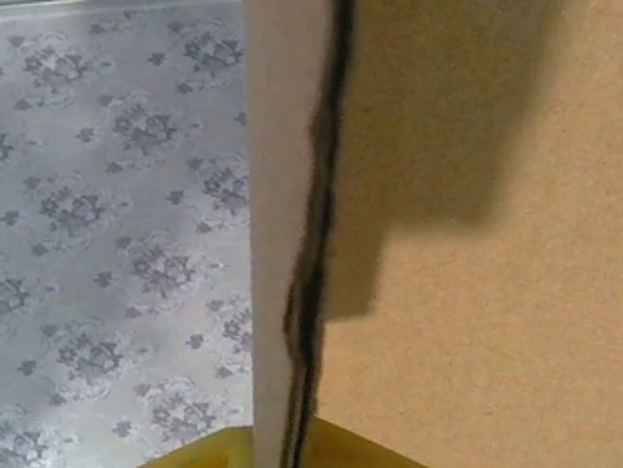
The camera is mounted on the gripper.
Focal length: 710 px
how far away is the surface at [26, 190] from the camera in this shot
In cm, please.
53.9
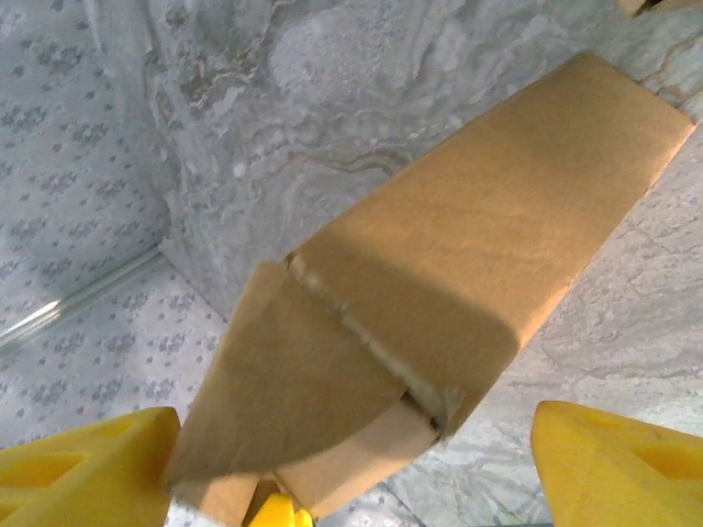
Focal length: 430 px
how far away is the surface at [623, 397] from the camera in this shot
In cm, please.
25.9
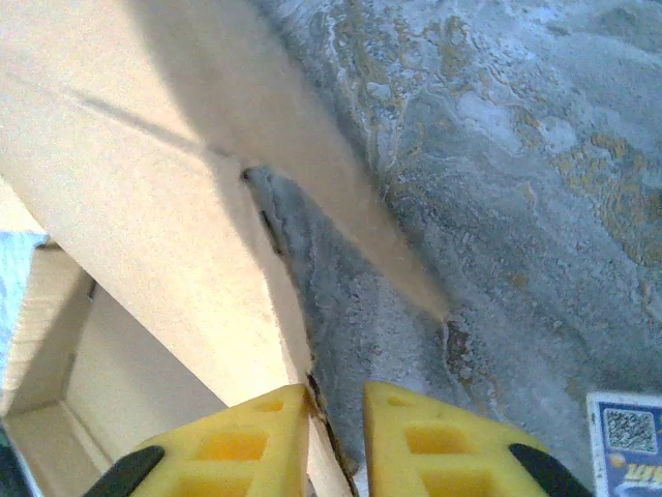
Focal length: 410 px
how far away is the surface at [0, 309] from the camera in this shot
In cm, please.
47.9
